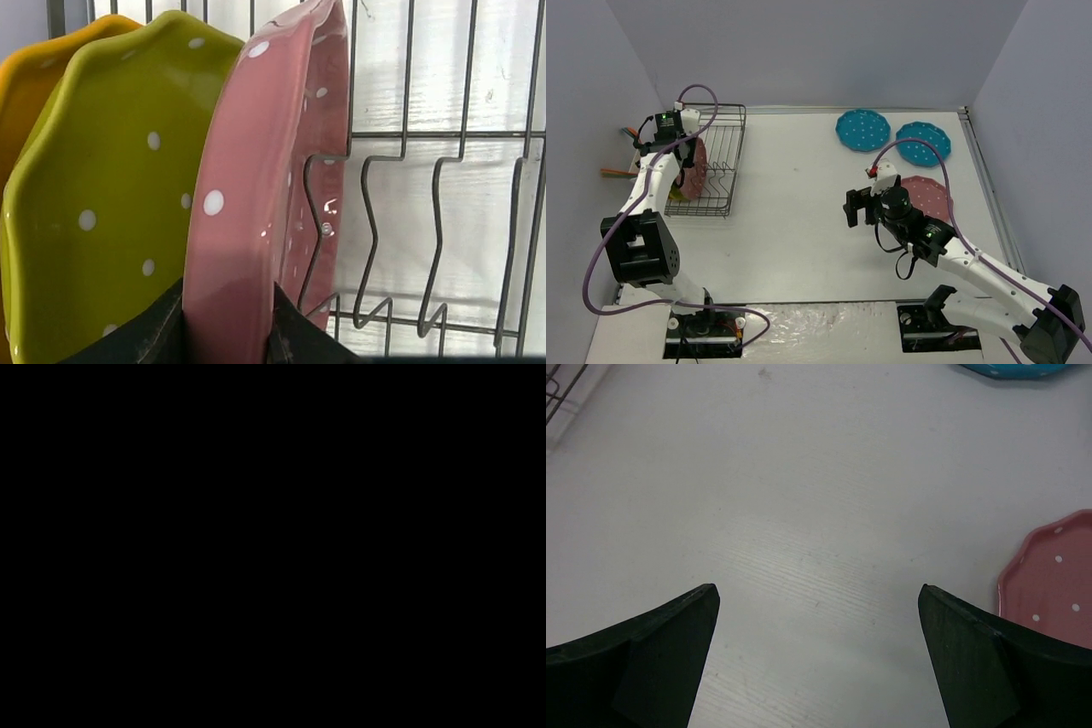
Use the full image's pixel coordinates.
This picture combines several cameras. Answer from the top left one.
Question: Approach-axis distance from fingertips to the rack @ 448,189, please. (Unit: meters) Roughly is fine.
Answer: around 0.10 meters

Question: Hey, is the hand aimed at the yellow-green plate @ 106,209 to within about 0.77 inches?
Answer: no

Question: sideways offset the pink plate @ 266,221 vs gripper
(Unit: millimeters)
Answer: right: 10 millimeters

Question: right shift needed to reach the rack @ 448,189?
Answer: yes

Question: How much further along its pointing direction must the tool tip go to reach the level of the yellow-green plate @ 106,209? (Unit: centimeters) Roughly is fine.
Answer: around 2 centimeters

